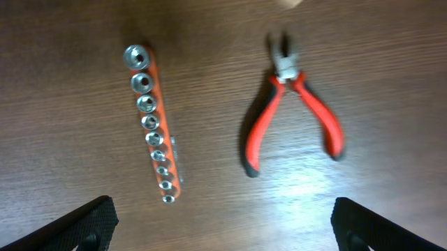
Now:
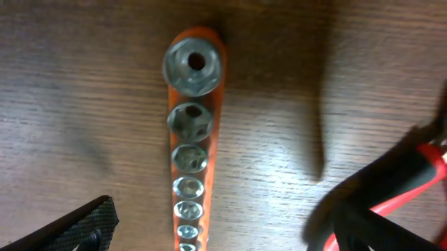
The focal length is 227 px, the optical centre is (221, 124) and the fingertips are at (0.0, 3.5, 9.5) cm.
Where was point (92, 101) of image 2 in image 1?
[96, 96]
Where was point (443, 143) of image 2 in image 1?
[277, 74]
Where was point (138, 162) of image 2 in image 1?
[126, 129]
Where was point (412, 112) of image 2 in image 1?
[258, 62]
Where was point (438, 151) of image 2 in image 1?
[275, 78]
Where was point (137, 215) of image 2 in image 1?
[132, 170]
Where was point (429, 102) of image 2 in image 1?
[264, 55]
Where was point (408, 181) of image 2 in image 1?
[269, 100]
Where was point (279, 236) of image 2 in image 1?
[225, 165]
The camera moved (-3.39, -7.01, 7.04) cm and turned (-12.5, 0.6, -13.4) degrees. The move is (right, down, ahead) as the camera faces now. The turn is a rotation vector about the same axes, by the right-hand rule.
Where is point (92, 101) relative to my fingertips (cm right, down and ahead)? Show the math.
In image 1: (96, 96)
Lens distortion: small
Without the rotation = (96, 96) rotated by (12.5, -0.6, 13.4) degrees = (101, 12)
Parallax in y = 12 - 101 = -89 px
Pixels from centre = 12 - 124 = -112 px
Depth = (focal length · move down - pixels from centre · move ahead) / parallax = (227 · (-7.01) - (-112) · 7.04) / (-89) = (-1591.27 - (-788.48)) / (-89) = -802.79 / (-89) = 9.0 cm
Right of the camera = (x - centre x) · depth / focal length = (92 - 221) · 9.0 / 227 = -5.1 cm
Down from the camera = (y - centre y) · depth / focal length = (101 - 124) · 9.0 / 227 = -0.9 cm
From the fingertips = (right, down, depth) - fingertips = (-5.1, -0.9, 9.0) - (0.0, 3.5, 9.5) = (-5.1, -4.4, -0.5) cm
If I closed now, would that point be between the fingertips? no
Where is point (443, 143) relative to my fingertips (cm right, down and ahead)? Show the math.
In image 1: (277, 74)
Lens distortion: small
Without the rotation = (277, 74) rotated by (12.5, -0.6, 13.4) degrees = (295, 35)
Parallax in x = 295 - 443 = -148 px
Pixels from centre = 295 - 221 = 74 px
Depth = (focal length · move right - pixels from centre · move ahead) / parallax = (227 · (-3.39) - 74 · 7.04) / (-148) = (-769.53 - 520.96) / (-148) = -1290.49 / (-148) = 8.7 cm
Right of the camera = (x - centre x) · depth / focal length = (443 - 221) · 8.7 / 227 = 8.5 cm
Down from the camera = (y - centre y) · depth / focal length = (143 - 124) · 8.7 / 227 = 0.7 cm
From the fingertips = (right, down, depth) - fingertips = (8.5, 0.7, 8.7) - (0.0, 3.5, 9.5) = (8.5, -2.8, -0.8) cm
If I closed now, would that point be between the fingertips? no
